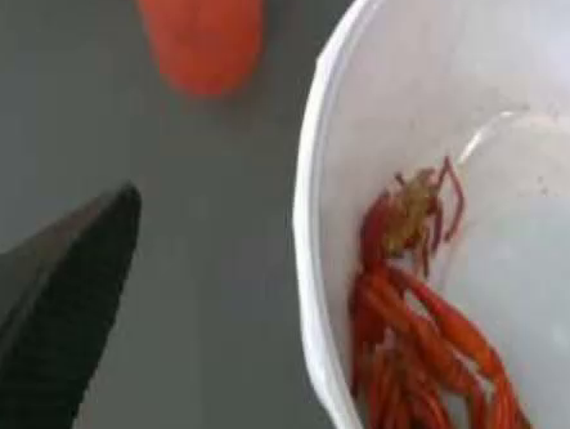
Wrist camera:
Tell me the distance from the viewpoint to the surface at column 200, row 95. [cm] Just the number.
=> 32.3
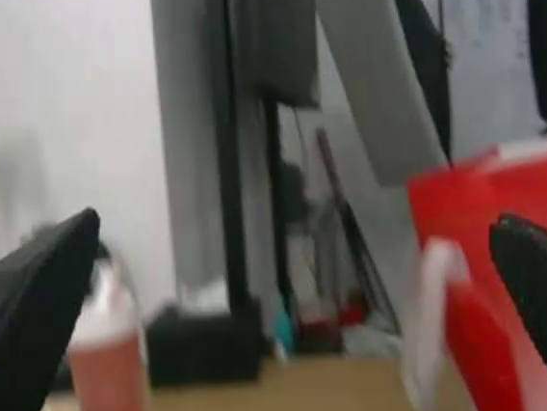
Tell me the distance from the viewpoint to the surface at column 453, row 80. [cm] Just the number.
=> 278.2
